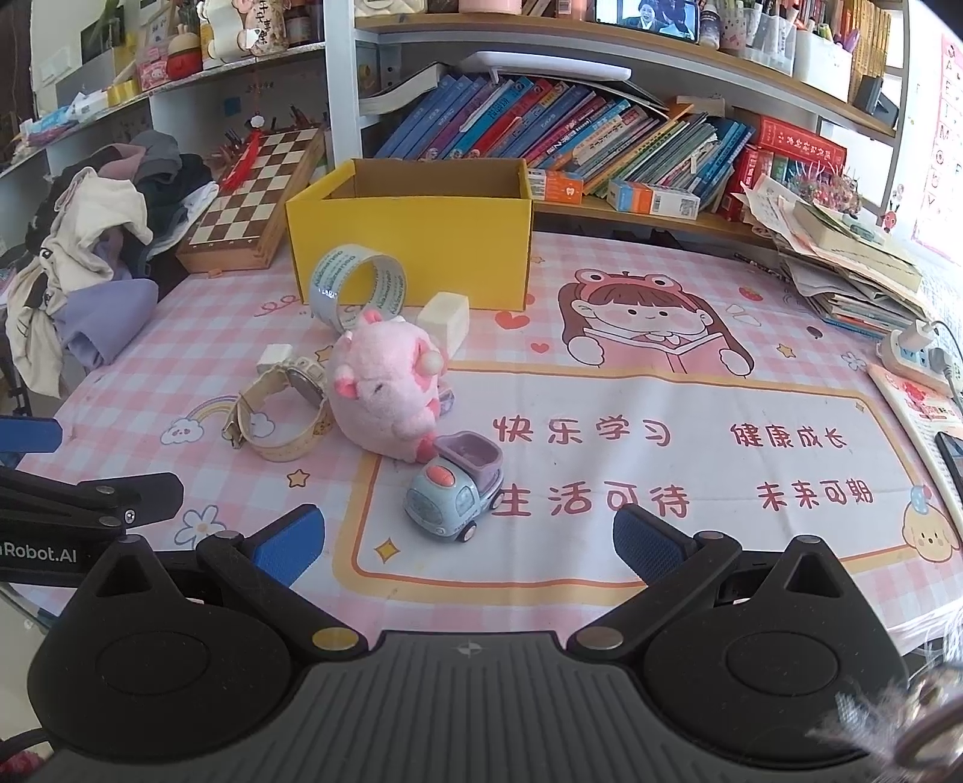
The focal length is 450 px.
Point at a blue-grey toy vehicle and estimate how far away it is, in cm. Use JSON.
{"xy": [459, 485], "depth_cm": 23.7}
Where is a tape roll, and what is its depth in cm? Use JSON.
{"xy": [336, 267], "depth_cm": 35.6}
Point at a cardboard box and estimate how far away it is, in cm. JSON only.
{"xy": [456, 221], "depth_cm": 38.4}
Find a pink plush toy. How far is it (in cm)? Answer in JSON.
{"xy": [386, 368], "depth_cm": 22.7}
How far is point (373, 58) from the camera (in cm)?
65.2
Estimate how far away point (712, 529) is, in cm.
25.3
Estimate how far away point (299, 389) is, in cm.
32.5
